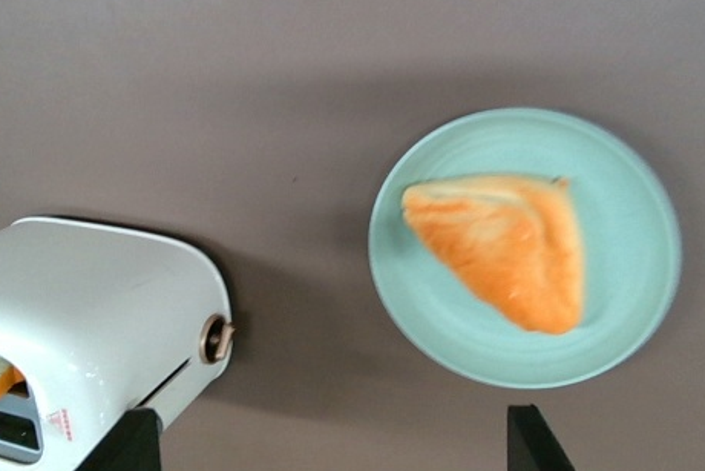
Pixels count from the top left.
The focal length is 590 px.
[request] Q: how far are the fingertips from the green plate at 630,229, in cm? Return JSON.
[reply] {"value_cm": 28.3}
